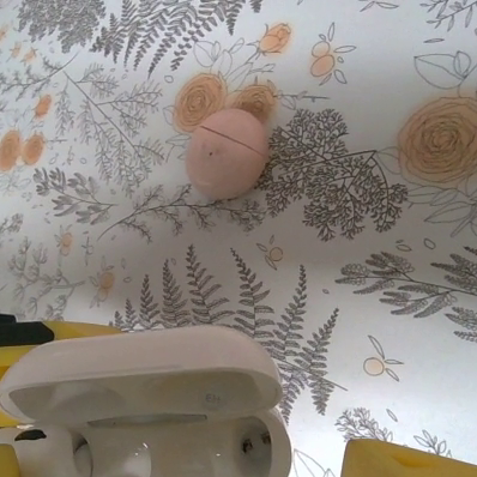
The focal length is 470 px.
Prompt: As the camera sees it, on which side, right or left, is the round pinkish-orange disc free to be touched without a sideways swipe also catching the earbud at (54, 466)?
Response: right

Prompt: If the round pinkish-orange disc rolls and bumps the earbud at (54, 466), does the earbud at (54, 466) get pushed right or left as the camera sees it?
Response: left

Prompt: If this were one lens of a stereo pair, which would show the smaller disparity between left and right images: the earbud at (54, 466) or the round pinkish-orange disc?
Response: the round pinkish-orange disc

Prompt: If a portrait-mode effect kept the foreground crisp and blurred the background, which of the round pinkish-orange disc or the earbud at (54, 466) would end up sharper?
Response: the earbud

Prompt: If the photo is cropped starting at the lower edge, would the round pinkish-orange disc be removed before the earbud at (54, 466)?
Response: no

